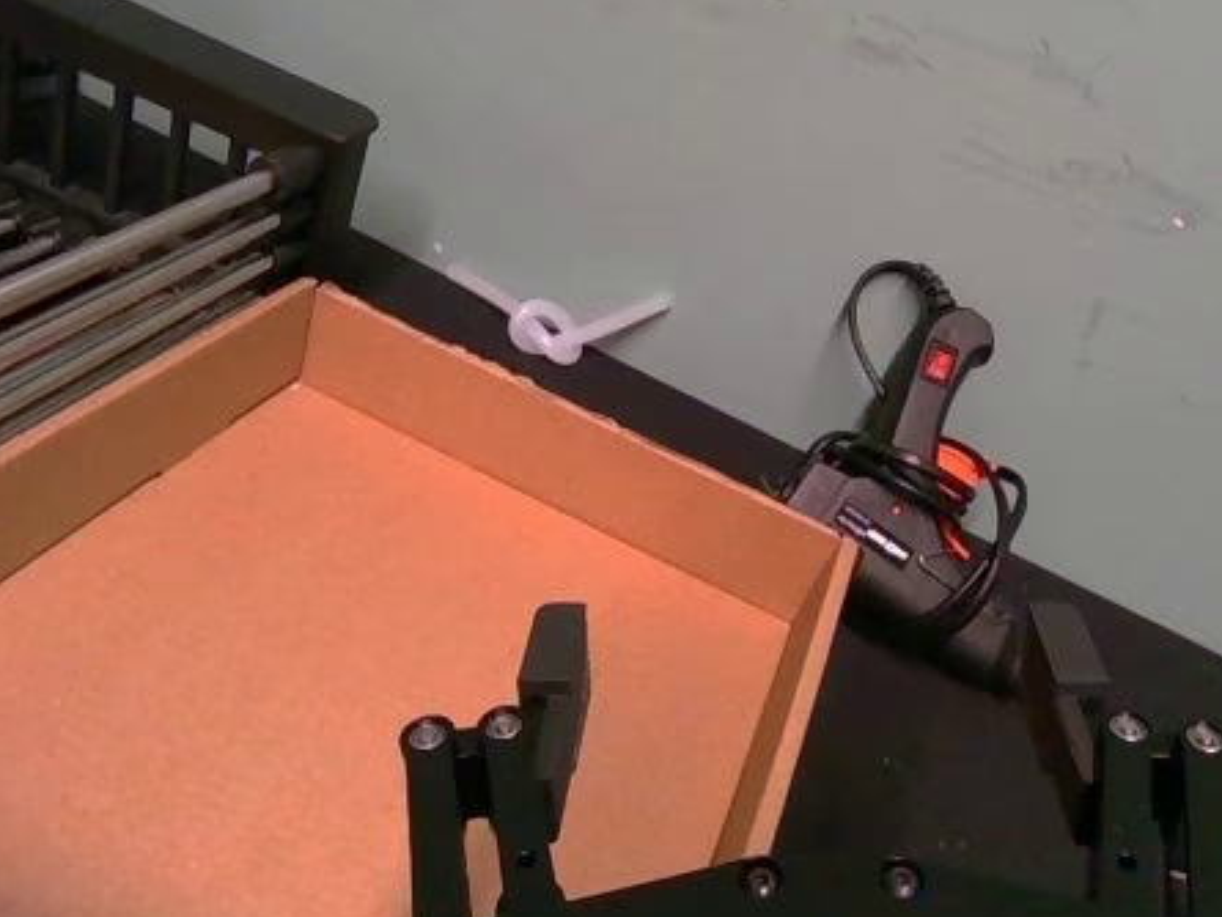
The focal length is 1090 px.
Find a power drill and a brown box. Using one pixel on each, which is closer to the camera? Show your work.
Power drill: at (888, 481), depth ≈ 36.0 cm
Brown box: at (174, 619), depth ≈ 27.4 cm
Comparison: 27.4 < 36.0
Answer: brown box
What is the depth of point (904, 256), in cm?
40.3
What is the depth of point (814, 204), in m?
0.406
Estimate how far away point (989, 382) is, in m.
0.411
